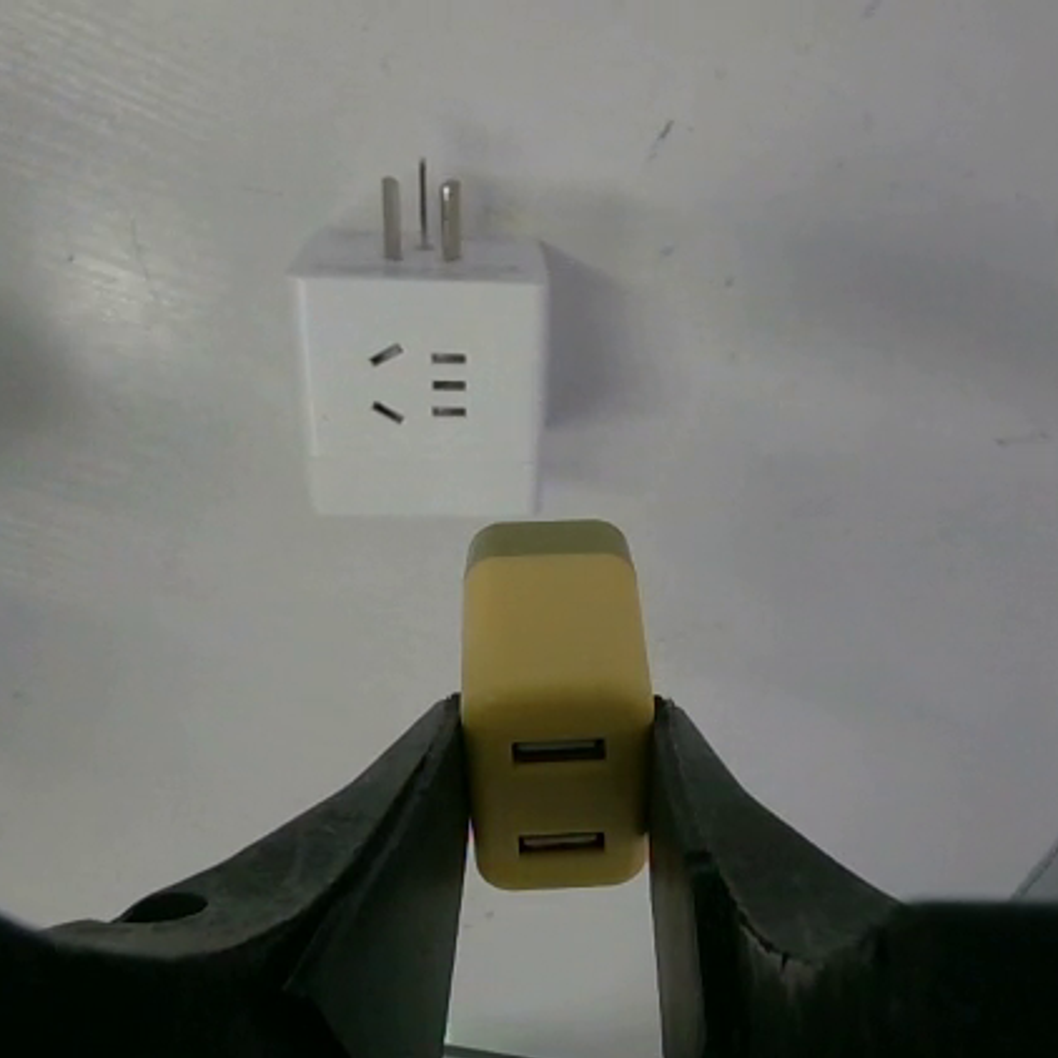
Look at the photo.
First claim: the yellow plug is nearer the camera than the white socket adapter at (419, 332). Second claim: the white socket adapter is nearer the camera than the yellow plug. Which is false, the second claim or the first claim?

The second claim

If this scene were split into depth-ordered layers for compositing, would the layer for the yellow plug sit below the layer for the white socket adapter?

No

